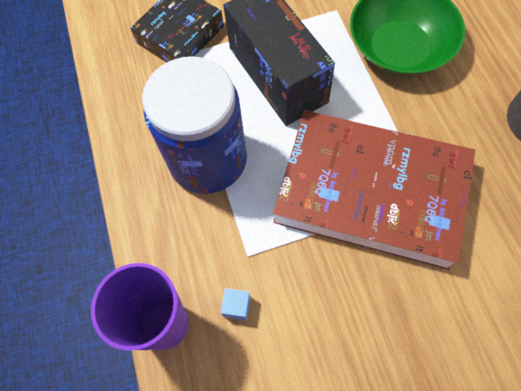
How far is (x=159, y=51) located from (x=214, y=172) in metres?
0.202

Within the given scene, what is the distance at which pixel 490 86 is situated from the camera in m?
0.583

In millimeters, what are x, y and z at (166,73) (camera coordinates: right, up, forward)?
(-85, 110, 445)

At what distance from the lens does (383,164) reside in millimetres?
515

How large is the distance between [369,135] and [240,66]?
18.5 cm

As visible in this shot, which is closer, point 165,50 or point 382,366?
point 382,366

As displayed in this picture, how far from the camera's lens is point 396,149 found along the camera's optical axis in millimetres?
522

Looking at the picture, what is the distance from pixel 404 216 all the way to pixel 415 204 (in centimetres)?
1.8

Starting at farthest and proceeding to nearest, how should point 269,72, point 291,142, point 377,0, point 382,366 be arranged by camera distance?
point 377,0 > point 291,142 > point 269,72 > point 382,366

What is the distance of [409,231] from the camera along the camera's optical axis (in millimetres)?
487

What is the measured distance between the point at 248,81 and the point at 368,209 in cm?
21.9

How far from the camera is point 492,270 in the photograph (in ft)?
1.643

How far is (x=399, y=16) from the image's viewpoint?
619 mm

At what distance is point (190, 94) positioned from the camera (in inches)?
17.16

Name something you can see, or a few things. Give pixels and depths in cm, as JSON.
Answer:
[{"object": "block", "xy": [235, 304], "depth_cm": 47.4}, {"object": "cup", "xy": [138, 309], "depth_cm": 47.4}]

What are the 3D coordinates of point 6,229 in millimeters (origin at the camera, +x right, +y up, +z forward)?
(-631, -84, 1227)

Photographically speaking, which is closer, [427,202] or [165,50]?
[427,202]

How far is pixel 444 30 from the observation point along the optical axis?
0.596 meters
